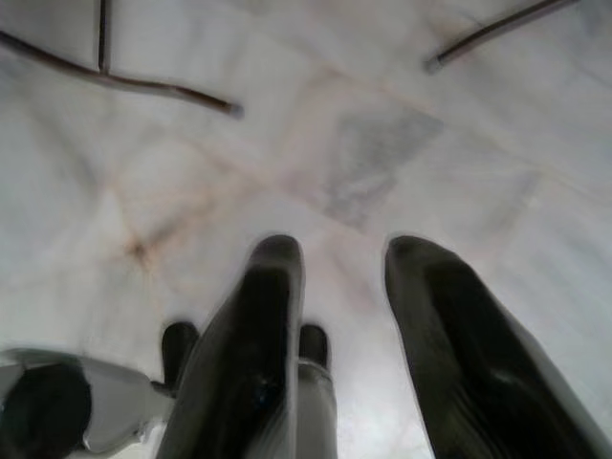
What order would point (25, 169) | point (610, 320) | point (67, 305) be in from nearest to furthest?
point (610, 320)
point (67, 305)
point (25, 169)

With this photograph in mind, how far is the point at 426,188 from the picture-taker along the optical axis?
665mm

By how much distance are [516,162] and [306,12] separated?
51.8 centimetres

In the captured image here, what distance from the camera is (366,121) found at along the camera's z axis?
700 mm

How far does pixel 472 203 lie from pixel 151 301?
58.3cm

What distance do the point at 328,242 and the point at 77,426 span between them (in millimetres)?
434

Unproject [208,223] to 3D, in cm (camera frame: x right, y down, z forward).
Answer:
(-17.5, -0.9, 69.5)

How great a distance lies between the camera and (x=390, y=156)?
683 mm

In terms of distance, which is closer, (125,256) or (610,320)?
(610,320)

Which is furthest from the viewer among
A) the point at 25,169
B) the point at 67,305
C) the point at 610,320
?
the point at 25,169

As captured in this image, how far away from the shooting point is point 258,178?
2.299 feet

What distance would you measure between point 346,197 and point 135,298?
16.41 inches

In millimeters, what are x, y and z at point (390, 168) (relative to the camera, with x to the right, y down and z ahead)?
(148, -105, 679)

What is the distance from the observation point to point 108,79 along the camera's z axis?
0.648 meters

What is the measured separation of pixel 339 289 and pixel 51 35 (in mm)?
859

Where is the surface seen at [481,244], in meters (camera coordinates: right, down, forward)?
(0.290, 0.026, 0.639)

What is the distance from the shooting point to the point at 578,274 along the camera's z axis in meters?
0.615

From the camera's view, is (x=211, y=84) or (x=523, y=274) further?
(x=211, y=84)

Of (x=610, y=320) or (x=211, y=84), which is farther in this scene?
(x=211, y=84)

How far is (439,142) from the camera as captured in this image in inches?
26.66

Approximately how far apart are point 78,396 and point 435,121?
648 millimetres

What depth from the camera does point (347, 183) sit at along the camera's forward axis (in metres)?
0.684

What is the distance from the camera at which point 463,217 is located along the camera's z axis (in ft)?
2.133
